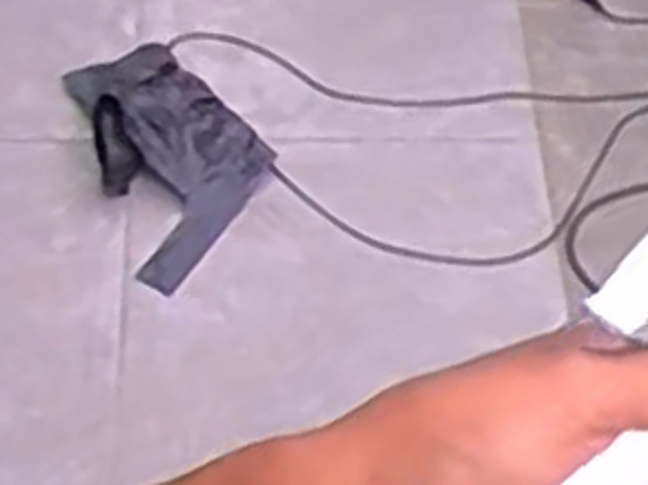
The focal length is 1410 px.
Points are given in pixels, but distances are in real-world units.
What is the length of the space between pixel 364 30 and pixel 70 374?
677mm

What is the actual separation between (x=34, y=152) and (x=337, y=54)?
1.521ft

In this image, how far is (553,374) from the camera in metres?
0.355

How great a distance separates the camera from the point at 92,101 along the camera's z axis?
77.08 inches

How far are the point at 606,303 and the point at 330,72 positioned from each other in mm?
1698

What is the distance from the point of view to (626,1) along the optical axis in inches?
86.47

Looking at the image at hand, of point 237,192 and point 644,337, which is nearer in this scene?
point 644,337

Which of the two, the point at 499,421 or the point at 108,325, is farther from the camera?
the point at 108,325

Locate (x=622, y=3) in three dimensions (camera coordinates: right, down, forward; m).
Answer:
(0.465, -0.373, 2.192)

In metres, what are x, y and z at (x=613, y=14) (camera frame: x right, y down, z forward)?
(0.450, -0.355, 2.187)

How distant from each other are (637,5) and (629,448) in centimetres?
191.9

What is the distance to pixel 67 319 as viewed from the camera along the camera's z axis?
1.850 meters

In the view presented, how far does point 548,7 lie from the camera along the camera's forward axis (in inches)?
85.63

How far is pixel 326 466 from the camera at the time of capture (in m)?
0.360

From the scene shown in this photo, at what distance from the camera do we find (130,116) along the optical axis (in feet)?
6.242

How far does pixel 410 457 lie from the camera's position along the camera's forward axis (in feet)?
1.154

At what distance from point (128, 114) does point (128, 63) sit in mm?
123

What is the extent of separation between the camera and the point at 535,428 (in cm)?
35.0

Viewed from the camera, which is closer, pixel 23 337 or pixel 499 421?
pixel 499 421

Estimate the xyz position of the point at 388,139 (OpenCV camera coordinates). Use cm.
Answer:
(9.2, -14.8, 201.2)

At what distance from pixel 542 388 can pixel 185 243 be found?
1532mm
